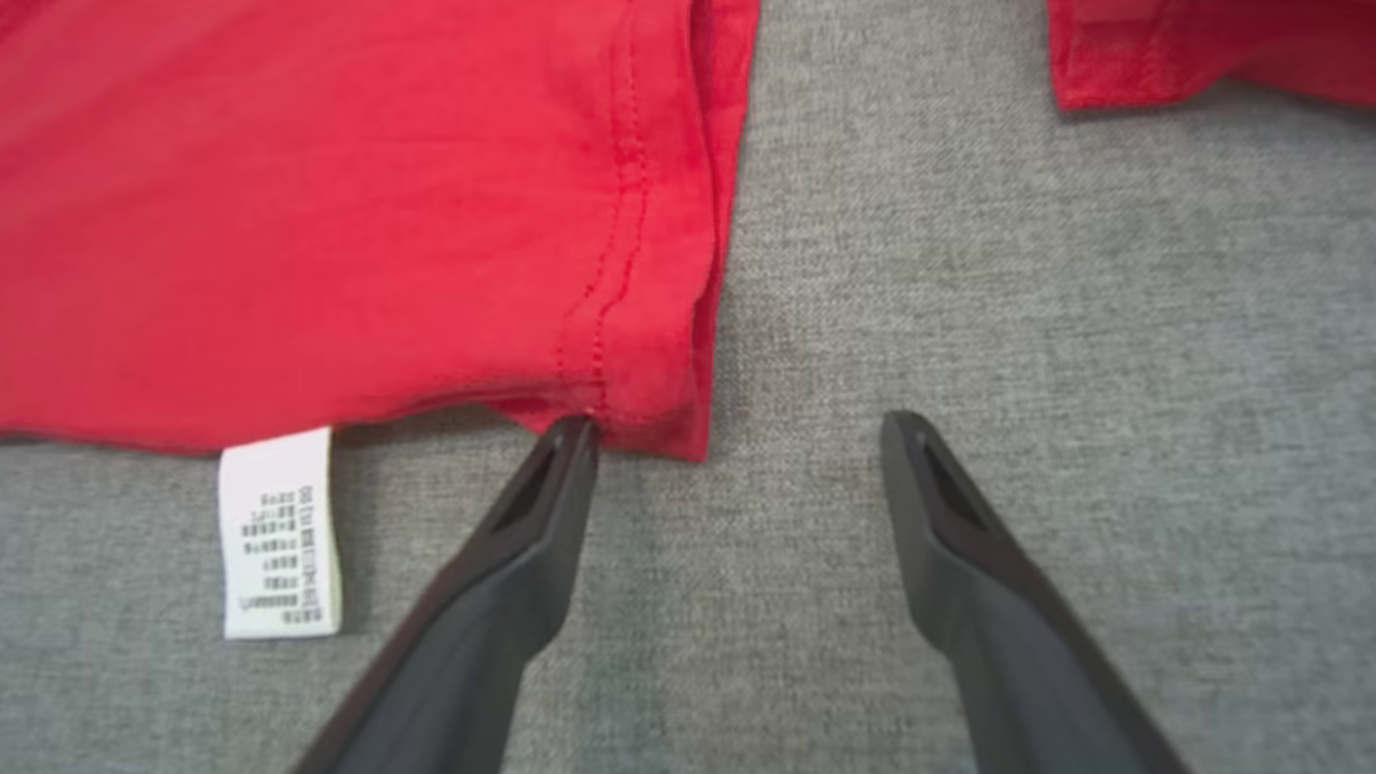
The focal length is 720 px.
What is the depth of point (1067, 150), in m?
0.111
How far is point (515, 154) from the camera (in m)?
0.130
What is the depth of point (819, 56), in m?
0.128
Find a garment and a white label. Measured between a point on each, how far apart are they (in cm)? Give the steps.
Garment: at (258, 128), depth ≈ 14.8 cm
White label: at (271, 480), depth ≈ 11.2 cm
Difference across the image ≈ 7.3 cm
Depth difference = 14.8 - 11.2 = 3.6 cm
Distance = sqrt(difference across the image^2 + depth difference^2) = sqrt(7.3^2 + 3.6^2) = 8.1 cm
